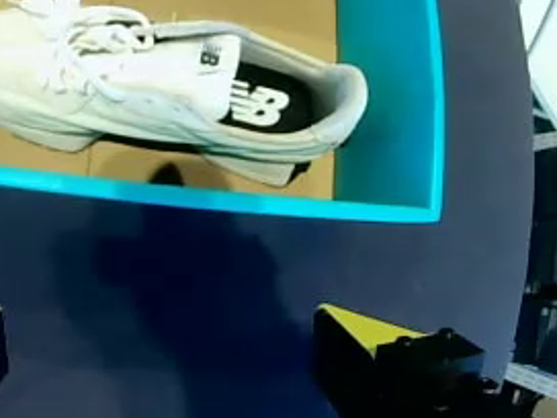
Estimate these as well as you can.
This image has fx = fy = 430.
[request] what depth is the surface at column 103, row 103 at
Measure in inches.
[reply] 9.1 in
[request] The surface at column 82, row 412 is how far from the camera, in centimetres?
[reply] 31.6 cm
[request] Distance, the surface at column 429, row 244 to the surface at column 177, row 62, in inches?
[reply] 12.6 in
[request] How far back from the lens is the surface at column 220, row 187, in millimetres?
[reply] 352 mm
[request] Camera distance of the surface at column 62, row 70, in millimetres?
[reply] 225 mm
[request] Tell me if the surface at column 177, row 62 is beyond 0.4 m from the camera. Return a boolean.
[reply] false
